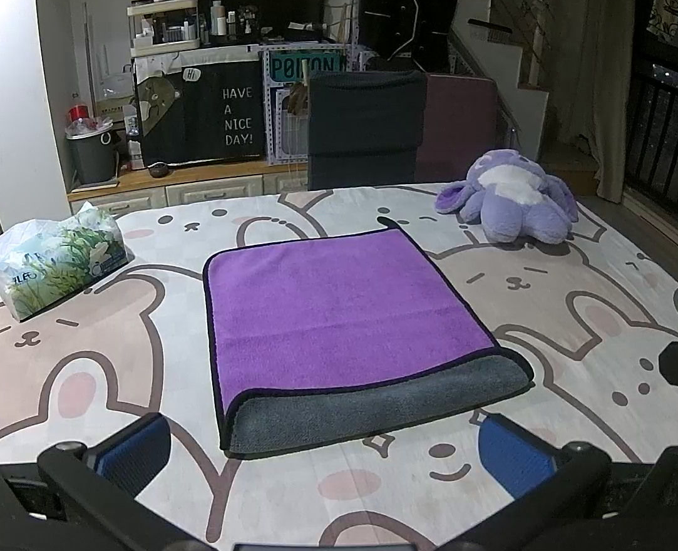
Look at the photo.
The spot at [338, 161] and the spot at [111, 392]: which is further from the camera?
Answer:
The spot at [338, 161]
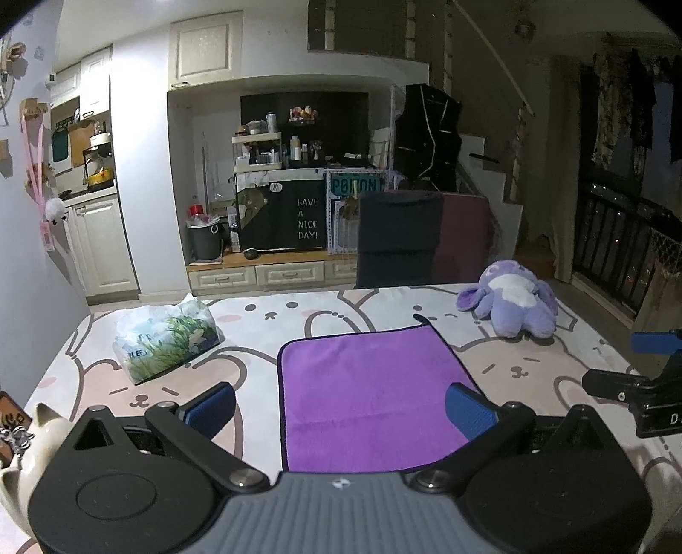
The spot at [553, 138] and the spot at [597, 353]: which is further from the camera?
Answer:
The spot at [553, 138]
